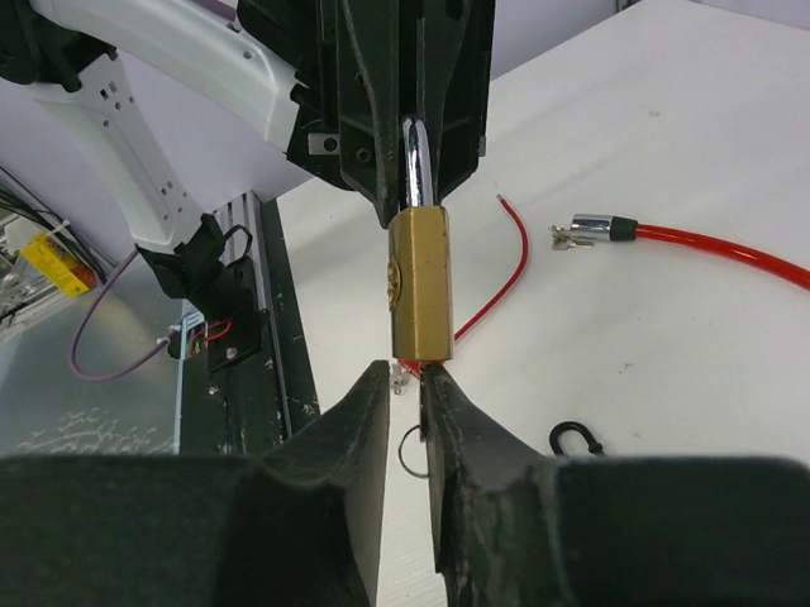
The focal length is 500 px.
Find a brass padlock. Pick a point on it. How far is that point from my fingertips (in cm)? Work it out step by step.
Where the fingertips would meet: at (407, 371), depth: about 14.9 cm
Brass padlock: at (420, 300), depth: about 12.3 cm
Forward = object depth - fingertip depth = 12.3 - 14.9 = -2.6 cm
Right of the fingertips: about 0.3 cm
Down from the fingertips: about -2.1 cm
Total distance = sqrt(forward^2 + right^2 + down^2) = sqrt((-2.6)^2 + 0.3^2 + (-2.1)^2) = 3.4 cm
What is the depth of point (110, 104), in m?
0.404
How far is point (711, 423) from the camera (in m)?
0.349
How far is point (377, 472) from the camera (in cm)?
9.9
